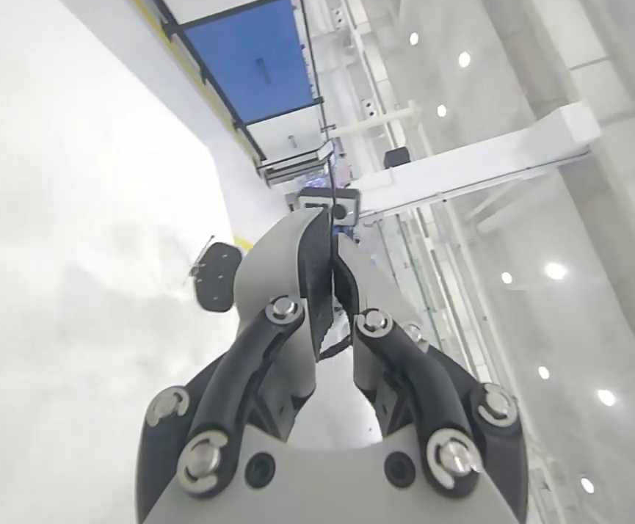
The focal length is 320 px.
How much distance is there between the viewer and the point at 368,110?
4.22 m

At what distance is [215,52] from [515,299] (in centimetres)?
423.7

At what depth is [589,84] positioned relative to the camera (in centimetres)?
245.0

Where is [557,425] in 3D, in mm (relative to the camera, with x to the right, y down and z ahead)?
(2852, 1877, 4072)

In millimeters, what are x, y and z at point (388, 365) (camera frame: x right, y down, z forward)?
(18, 24, 83)

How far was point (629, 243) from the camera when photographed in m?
2.73

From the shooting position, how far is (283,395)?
0.09 metres

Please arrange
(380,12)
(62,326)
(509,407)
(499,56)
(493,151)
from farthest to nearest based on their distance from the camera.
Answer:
(380,12)
(499,56)
(493,151)
(62,326)
(509,407)

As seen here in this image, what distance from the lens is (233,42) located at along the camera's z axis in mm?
1974

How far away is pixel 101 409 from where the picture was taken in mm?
322

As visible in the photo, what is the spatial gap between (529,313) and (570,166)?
183.7cm

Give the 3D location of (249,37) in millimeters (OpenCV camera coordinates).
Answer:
(-442, -1480, 1958)

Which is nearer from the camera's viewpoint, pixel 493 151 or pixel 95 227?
pixel 95 227

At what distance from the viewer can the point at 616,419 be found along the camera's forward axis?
332.9 centimetres

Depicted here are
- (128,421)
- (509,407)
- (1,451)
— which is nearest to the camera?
(509,407)

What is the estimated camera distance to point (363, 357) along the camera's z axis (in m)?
0.09

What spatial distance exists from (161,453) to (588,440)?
16.561 feet

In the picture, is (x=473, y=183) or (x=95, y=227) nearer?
(x=95, y=227)

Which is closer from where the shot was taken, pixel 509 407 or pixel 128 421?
pixel 509 407

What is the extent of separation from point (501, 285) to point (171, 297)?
4.65 m

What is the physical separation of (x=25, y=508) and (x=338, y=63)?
483.9 cm

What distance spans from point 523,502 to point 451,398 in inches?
0.74

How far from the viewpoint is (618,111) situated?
7.992 feet
